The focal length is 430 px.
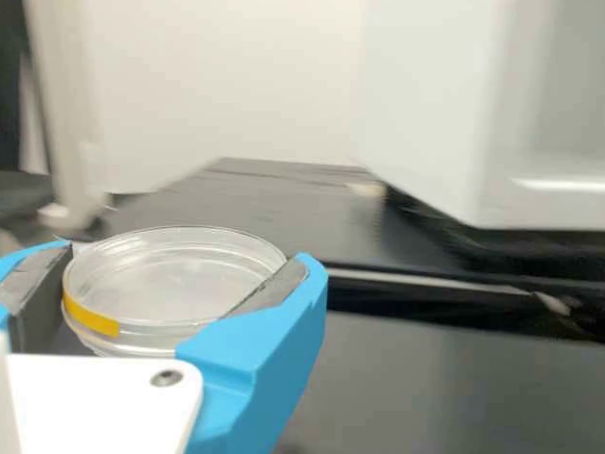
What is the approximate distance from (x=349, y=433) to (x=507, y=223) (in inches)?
8.75

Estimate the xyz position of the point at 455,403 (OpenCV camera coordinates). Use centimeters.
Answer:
(6.8, 7.9, 19.5)

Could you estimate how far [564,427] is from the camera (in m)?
0.184

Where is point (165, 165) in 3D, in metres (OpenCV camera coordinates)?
(-0.319, -0.143, 1.016)

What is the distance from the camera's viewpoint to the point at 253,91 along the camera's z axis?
954 millimetres

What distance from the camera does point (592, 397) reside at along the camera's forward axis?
20.4 cm

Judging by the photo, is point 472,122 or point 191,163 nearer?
point 472,122

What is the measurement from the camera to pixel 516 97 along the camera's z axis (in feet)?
0.981

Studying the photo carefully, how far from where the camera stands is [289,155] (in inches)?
38.58

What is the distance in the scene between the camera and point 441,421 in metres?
0.183

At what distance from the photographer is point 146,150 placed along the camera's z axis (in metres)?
1.010

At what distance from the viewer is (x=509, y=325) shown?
1.170 feet

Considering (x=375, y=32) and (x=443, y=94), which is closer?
(x=443, y=94)

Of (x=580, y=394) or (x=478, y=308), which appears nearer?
(x=580, y=394)

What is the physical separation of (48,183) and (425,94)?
350 millimetres

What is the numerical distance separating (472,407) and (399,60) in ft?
1.217

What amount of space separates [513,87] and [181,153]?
82.9 cm

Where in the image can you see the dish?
(180, 278)
